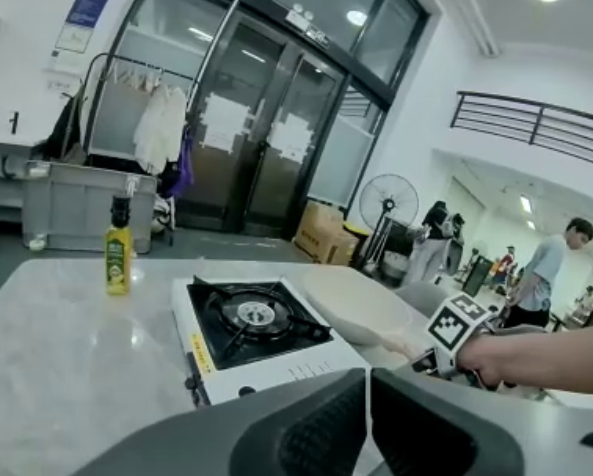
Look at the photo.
I need to know which is nearer the camera, the spot at (460,181) or the spot at (272,352). -> the spot at (272,352)
In this picture, how far from the camera is the spot at (549,85)? A rough figure will do. -> 2.1 m
Please tell me the depth of the spot at (485,181) as seen from the camera. A rough figure will do. -> 4.0 m
